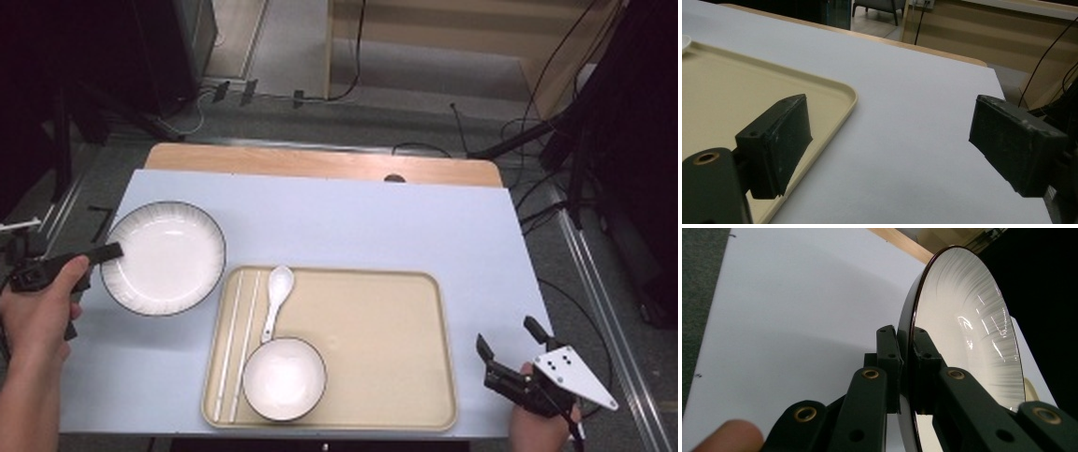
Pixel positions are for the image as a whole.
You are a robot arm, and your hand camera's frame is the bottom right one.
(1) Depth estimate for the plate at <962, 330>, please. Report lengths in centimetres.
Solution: Roughly 20.4 centimetres.
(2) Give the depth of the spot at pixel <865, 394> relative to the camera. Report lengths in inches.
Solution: Roughly 2.5 inches.
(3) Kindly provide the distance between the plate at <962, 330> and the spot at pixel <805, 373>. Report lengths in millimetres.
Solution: Roughly 154 millimetres.
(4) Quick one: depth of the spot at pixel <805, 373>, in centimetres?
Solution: Roughly 16.8 centimetres.
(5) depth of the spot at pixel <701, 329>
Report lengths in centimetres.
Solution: Roughly 68.8 centimetres.
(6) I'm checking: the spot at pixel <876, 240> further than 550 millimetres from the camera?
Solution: No.
